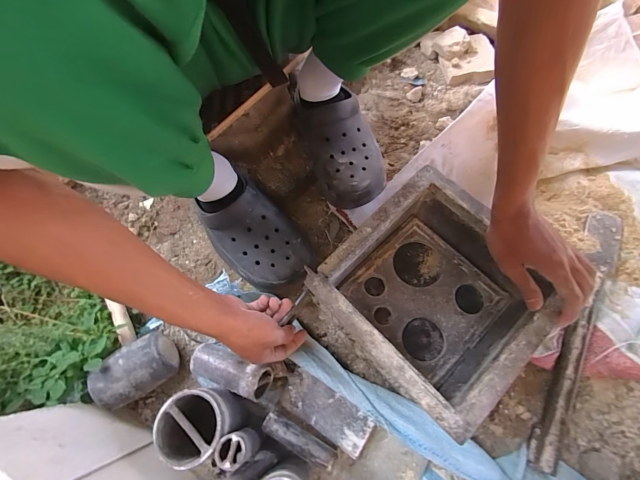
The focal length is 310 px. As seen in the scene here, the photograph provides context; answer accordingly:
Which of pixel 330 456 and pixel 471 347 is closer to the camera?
pixel 330 456

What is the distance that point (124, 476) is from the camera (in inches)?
12.26

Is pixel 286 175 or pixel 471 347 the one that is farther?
pixel 286 175

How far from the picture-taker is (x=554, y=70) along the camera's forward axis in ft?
0.896

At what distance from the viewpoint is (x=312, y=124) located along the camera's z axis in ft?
1.660

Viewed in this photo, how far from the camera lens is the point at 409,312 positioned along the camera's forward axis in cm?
46.5

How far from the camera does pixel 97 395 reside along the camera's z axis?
38.7cm

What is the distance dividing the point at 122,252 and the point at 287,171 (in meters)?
0.347

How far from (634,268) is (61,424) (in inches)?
31.89

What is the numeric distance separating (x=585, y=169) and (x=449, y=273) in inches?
12.55

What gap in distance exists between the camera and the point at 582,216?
51.9 cm

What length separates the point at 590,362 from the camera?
448 mm

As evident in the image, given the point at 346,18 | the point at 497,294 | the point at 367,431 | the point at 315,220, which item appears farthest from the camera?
the point at 315,220

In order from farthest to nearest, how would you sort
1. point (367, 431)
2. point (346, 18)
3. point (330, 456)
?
1. point (367, 431)
2. point (330, 456)
3. point (346, 18)

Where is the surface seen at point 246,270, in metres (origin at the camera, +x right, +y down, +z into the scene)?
(-0.111, 0.046, 0.471)

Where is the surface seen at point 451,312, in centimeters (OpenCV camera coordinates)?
(19.5, 10.7, 46.1)

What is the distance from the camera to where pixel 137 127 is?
0.652ft

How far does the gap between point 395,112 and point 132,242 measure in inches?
20.30

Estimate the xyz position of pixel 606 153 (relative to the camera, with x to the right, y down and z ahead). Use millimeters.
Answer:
(485, -147, 527)

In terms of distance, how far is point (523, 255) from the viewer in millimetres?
363

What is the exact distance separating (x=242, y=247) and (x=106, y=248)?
8.00 inches

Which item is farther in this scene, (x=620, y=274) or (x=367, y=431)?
(x=620, y=274)

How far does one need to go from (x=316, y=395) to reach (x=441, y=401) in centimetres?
17.1
